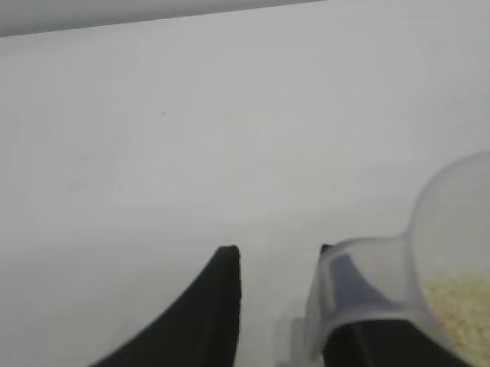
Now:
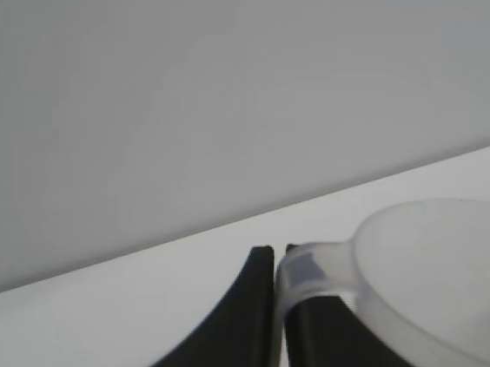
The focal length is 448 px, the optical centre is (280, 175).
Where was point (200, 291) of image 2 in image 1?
[243, 65]
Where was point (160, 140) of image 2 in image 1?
out of view
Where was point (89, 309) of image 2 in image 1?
[115, 63]
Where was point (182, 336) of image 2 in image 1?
[219, 101]
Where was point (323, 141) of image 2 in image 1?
out of view
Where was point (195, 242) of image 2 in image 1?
[243, 19]
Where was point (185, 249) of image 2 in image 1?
[230, 24]
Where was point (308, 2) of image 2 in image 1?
out of view
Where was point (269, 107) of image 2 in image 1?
out of view
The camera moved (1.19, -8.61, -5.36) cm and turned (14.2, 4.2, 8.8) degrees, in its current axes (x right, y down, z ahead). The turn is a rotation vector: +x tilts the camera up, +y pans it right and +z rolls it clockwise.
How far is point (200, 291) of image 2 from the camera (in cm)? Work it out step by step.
Same point in image 1: (243, 65)
Lens distortion: small
With the camera's turn undone = (243, 65) rotated by (-14.2, -4.2, -8.8) degrees = (203, 187)
Shift in y = 187 - 291 = -104 px
Pixels from centre = 187 - 175 = 12 px
Depth = (focal length · move down - pixels from centre · move ahead) / shift = (448 · (-8.61) - 12 · (-5.36)) / (-104) = (-3857.28 - (-64.32)) / (-104) = -3792.96 / (-104) = 36.5 cm
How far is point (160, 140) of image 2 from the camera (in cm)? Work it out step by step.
Same point in image 1: out of view, so can't triangulate
Depth by eye ≈ 36.3 cm
